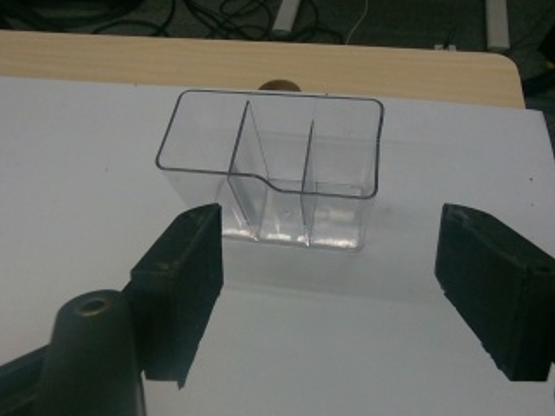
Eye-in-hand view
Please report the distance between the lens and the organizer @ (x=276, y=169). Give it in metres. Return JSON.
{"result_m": 0.297}
